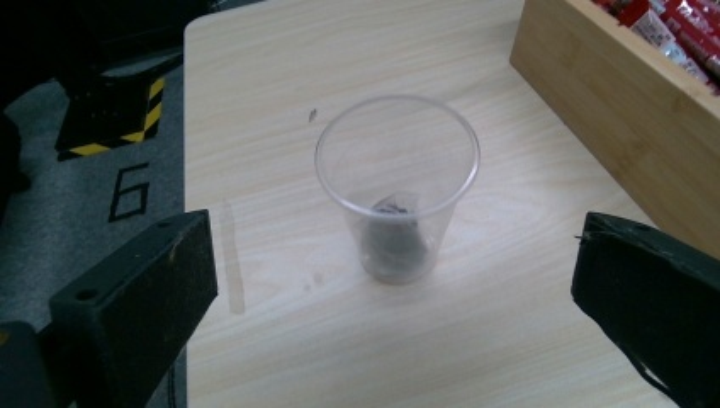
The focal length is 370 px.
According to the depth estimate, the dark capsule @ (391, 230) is one hundred fifty-four millimetres from the camera.
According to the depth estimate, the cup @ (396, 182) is two hundred thirteen millimetres from the camera.
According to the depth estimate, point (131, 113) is one thousand three hundred five millimetres from the camera.
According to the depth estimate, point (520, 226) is two hundred thirty-six millimetres from the camera.
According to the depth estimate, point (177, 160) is one thousand one hundred eighty-eight millimetres from the camera.
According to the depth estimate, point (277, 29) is three hundred ninety-eight millimetres from the camera.
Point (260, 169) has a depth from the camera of two hundred eighty-seven millimetres.
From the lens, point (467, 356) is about one hundred ninety-seven millimetres away.
